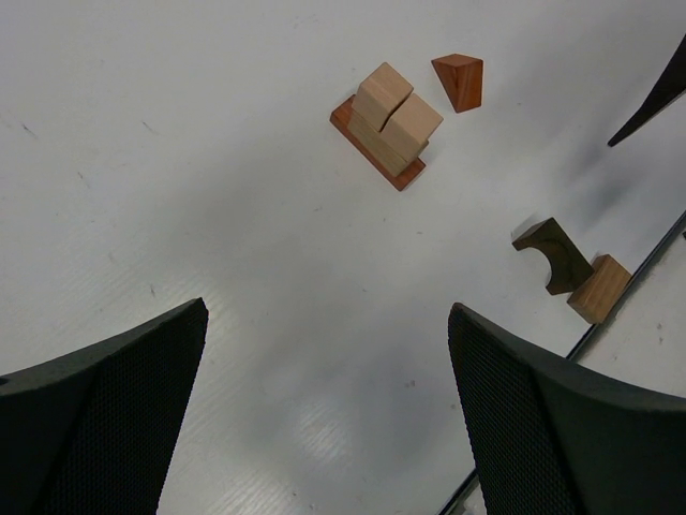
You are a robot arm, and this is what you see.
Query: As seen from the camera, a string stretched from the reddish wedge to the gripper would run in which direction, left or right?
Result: Left.
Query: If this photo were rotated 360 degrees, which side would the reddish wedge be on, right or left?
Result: Right.
